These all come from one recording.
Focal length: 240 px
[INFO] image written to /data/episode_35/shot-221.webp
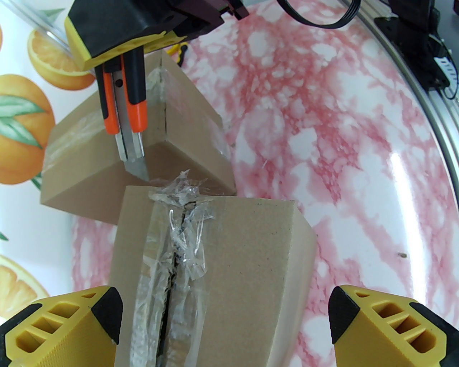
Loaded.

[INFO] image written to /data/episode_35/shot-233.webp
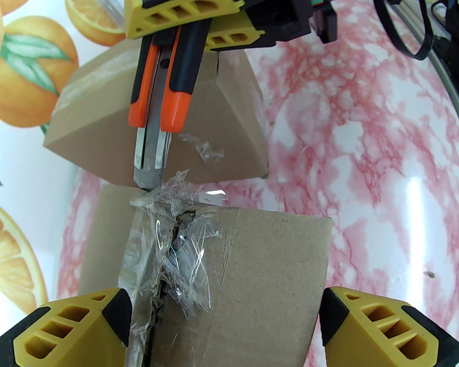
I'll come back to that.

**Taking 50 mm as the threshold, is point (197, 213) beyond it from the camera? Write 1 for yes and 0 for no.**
1

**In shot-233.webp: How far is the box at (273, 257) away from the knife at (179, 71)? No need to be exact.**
That's roughly 89 mm.

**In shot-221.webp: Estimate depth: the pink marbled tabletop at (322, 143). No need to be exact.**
298 mm, roughly.

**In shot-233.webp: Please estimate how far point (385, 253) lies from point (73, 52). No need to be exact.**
roughly 689 mm

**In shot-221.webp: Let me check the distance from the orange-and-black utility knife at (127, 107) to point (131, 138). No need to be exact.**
Best guess: 23 mm.

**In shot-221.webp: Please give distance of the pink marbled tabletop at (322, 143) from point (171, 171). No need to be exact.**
approx 198 mm

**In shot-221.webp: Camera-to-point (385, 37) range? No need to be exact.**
I'd estimate 297 mm.

